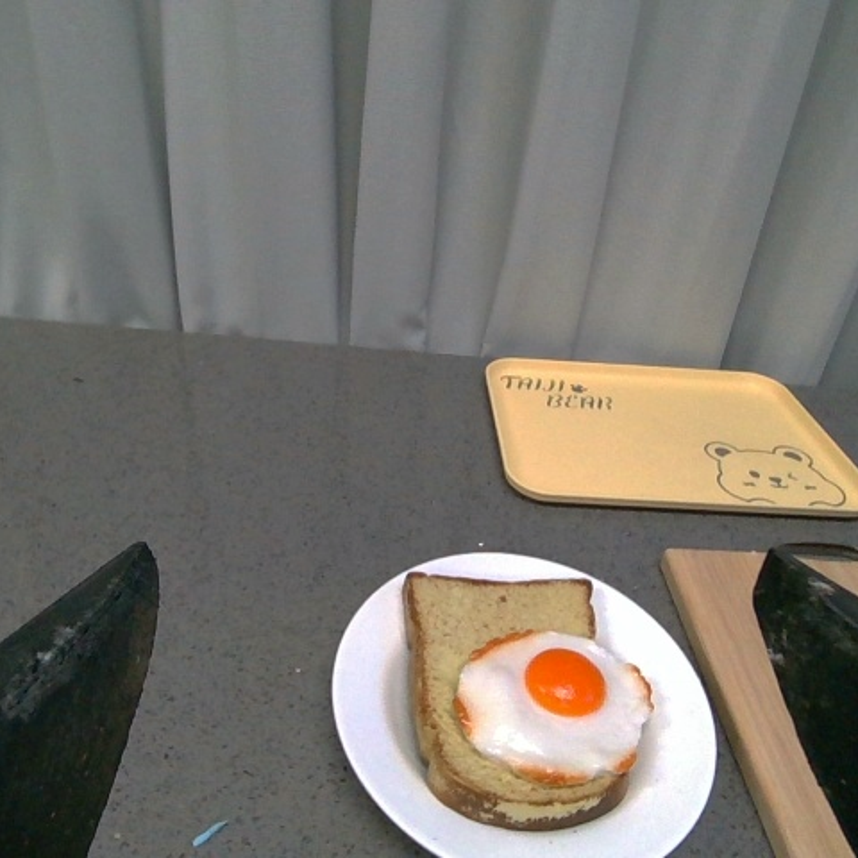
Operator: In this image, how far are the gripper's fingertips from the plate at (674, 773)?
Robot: Approximately 0.307m
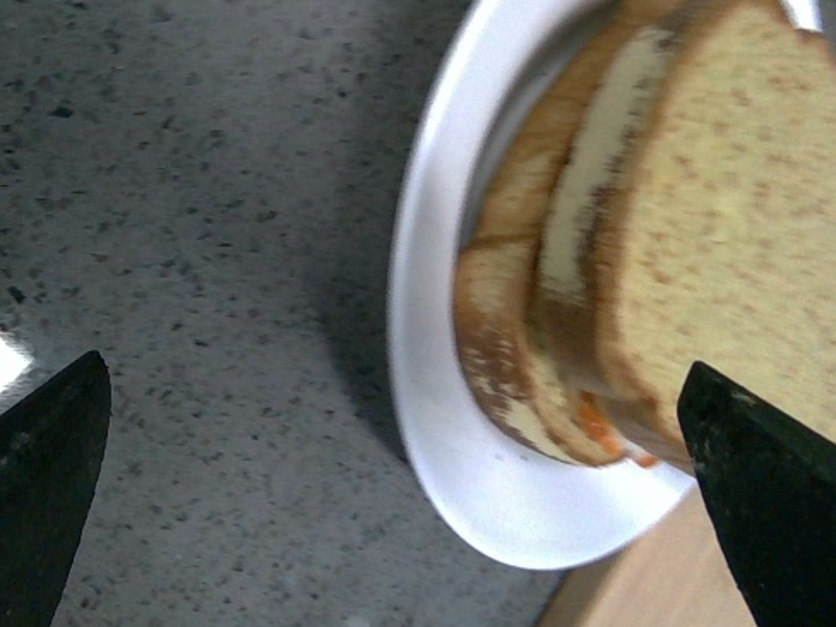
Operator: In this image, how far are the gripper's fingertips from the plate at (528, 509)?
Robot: Approximately 0.108m
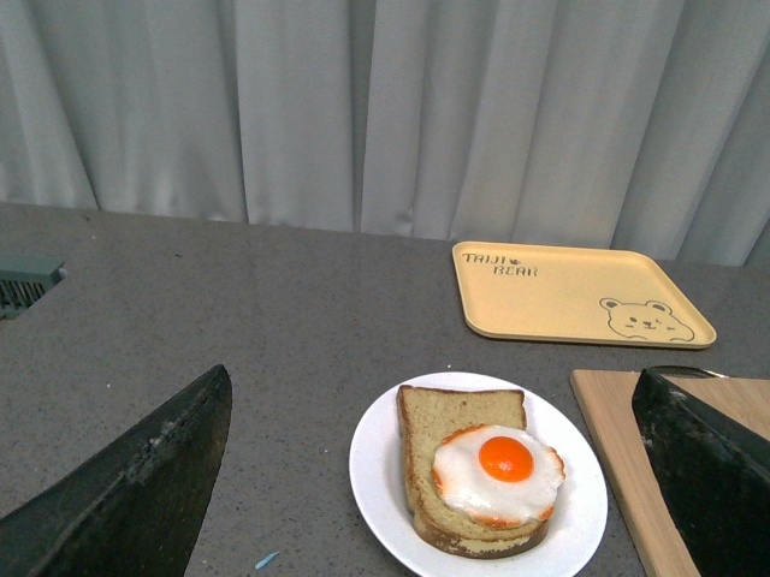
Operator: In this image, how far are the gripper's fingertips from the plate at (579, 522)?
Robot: Approximately 0.306m
